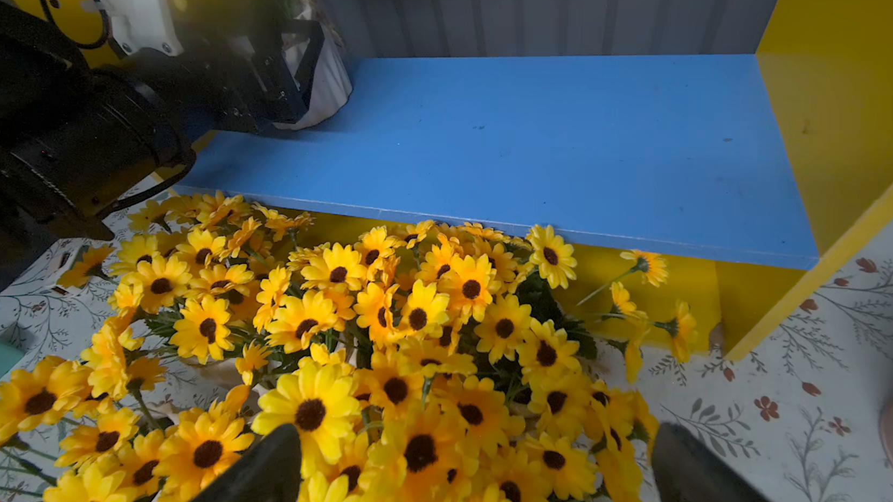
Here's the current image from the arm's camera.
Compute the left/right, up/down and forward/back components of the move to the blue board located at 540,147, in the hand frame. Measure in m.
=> The fingertips will meet the blue board located at 540,147 after a gripper-frame move of 0.043 metres to the right, 0.021 metres up and 0.222 metres forward.
